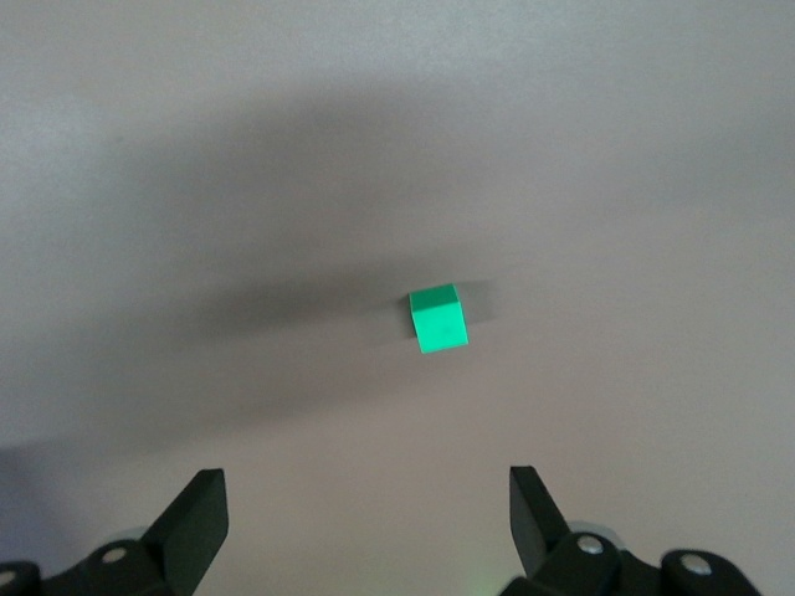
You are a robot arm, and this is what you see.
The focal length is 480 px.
Straight-line range from the fingertips to the green cube: nineteen centimetres.
